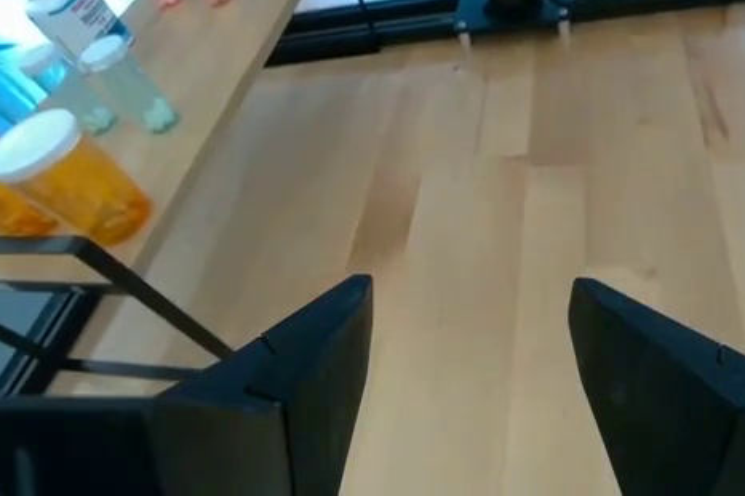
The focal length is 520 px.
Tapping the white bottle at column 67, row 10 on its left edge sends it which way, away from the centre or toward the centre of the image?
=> toward the centre
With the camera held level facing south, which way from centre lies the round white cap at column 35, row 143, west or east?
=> east
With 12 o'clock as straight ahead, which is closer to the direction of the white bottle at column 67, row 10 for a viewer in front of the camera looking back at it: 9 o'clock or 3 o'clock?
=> 3 o'clock
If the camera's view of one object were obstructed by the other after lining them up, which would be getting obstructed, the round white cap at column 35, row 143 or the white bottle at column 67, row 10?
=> the white bottle
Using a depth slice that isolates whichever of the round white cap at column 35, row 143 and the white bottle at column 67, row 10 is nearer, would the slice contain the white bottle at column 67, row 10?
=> no
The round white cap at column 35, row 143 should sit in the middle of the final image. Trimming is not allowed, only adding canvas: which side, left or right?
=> left
